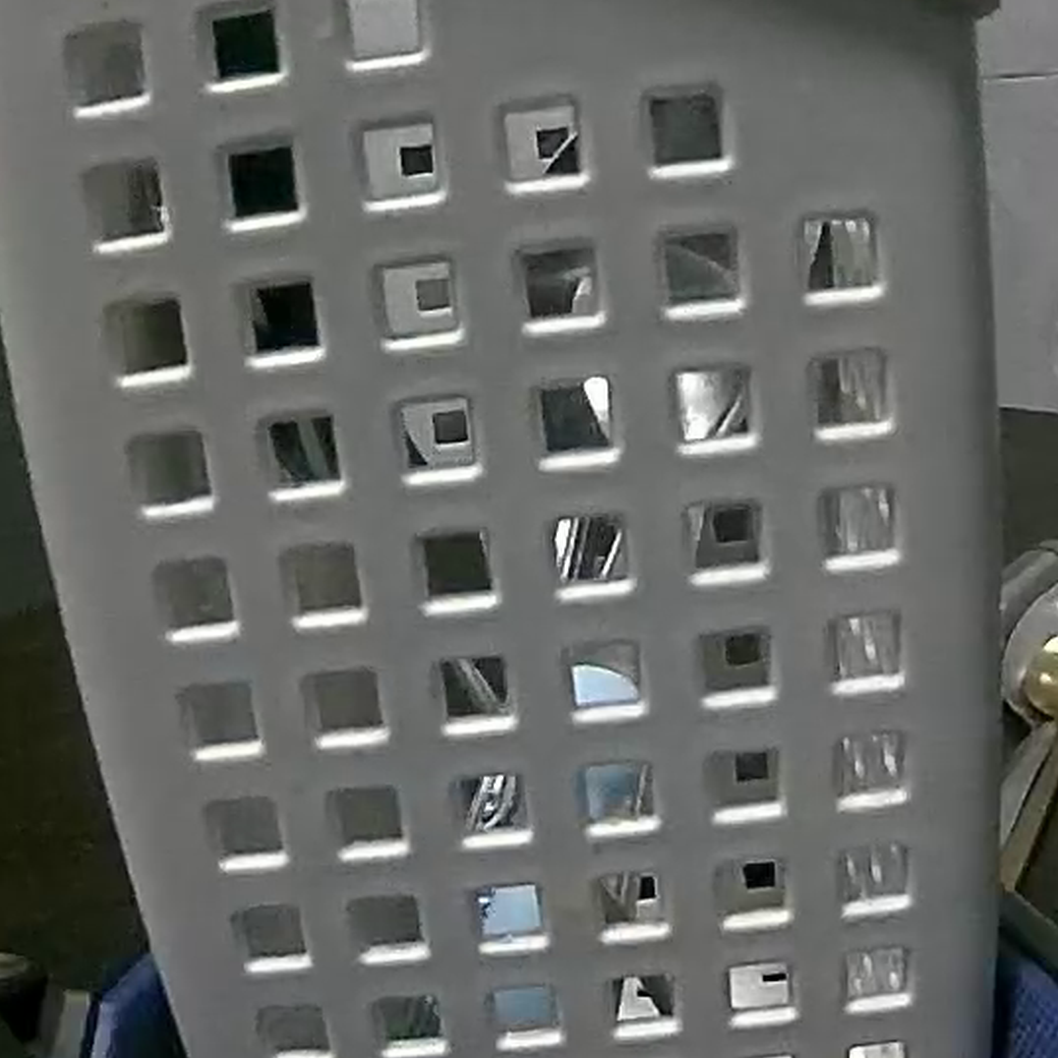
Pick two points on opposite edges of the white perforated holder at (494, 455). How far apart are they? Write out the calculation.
Real size ~ 6.8 cm
Edge pixels: (37, 505), (996, 499)
Size in pixels = sqrt((996 - 37)**2 + (505 - 499)**2) = 959 px
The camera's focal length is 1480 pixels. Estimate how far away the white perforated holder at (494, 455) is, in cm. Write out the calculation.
Depth = focal length * real size / size in pixels = 1480 * 6.8 / 959 = 10.5 cm
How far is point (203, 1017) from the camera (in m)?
0.112
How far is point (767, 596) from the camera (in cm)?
10.3
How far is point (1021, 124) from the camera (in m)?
0.591
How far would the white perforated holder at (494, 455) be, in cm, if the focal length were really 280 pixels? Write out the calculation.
Depth = focal length * real size / size in pixels = 280 * 6.8 / 959 = 2.0 cm
